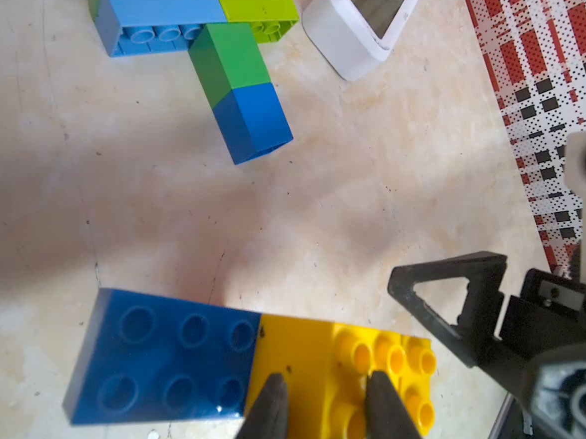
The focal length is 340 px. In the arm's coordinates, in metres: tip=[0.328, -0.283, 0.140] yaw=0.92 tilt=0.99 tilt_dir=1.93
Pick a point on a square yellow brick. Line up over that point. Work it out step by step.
Square yellow brick: pixel (324, 355)
Where the gripper would land: (324, 391)
Offset right in the image ≈ -0.004 m
Offset up in the image ≈ 0.010 m
Image right, in the arm's axes = (cos(yaw), sin(yaw)) = (cos(0.92), sin(0.92)) = (0.606, 0.796)
Image up, in the arm's axes = (-sin(yaw), cos(yaw)) = (-0.796, 0.606)
Move = offset right × image right + offset up × image up = -0.004 × (0.606, 0.796) + 0.010 × (-0.796, 0.606) = (-0.010, 0.003) m
Goal = tip + move = (0.328, -0.283) + (-0.010, 0.003) = (0.318, -0.280) m
Length of the move = √((-0.010)² + 0.003²) = 0.010 m
Lined up already (within 0.02 m)? 0.010 < 0.02, so yes
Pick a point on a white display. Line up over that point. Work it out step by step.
White display: pixel (360, 8)
Where the gripper would land: (324, 391)
Offset right in the image ≈ 0.096 m
Offset up in the image ≈ 0.249 m
Image right, in the arm's axes = (cos(yaw), sin(yaw)) = (cos(0.92), sin(0.92)) = (0.606, 0.796)
Image up, in the arm's axes = (-sin(yaw), cos(yaw)) = (-0.796, 0.606)
Move = offset right × image right + offset up × image up = 0.096 × (0.606, 0.796) + 0.249 × (-0.796, 0.606) = (-0.140, 0.227) m
Goal = tip + move = (0.328, -0.283) + (-0.140, 0.227) = (0.188, -0.056) m
Length of the move = √((-0.140)² + 0.227²) = 0.267 m
Lined up already (within 0.02 m)? 0.267 ≥ 0.02, so no
